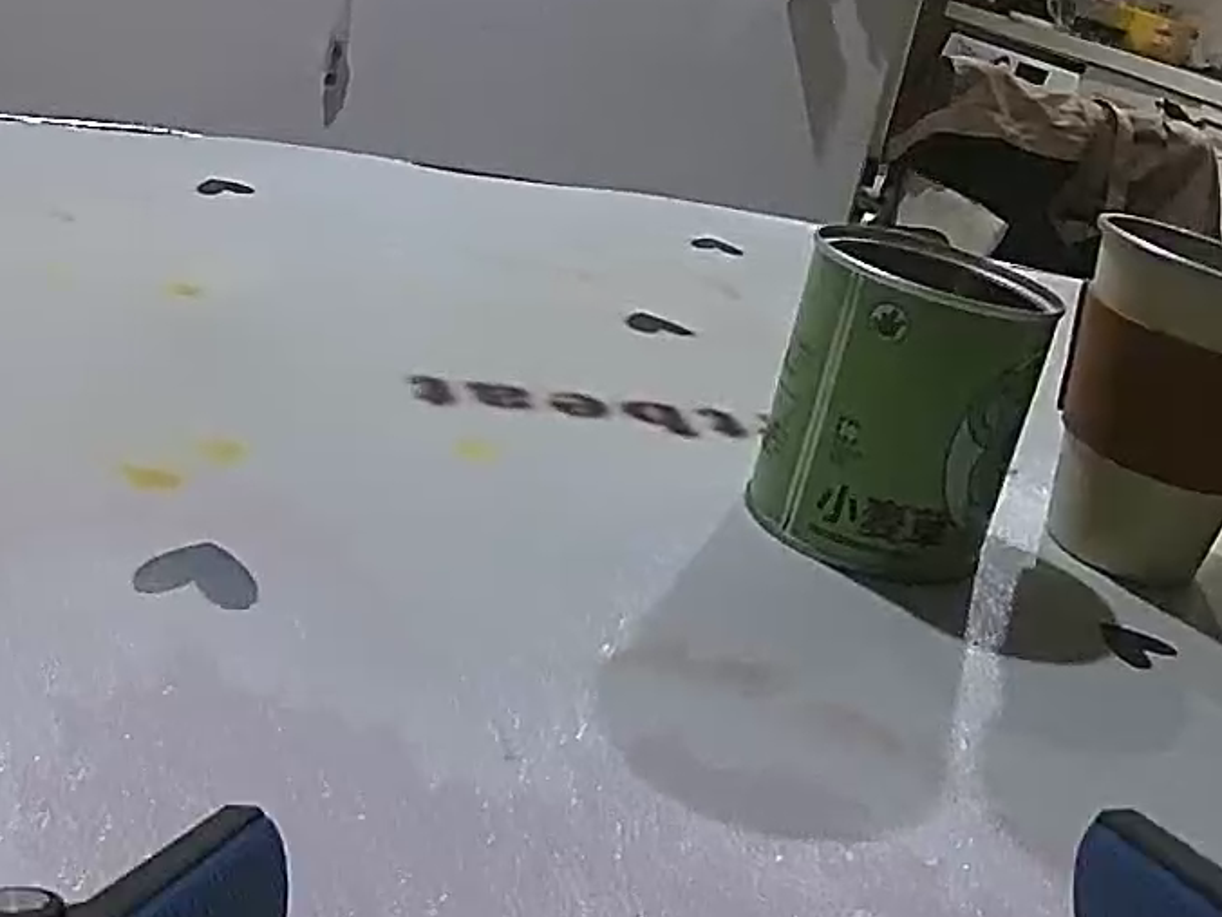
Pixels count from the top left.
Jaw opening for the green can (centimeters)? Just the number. 6.6
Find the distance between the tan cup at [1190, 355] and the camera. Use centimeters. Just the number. 36.9
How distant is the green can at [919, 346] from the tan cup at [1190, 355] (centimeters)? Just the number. 9.1
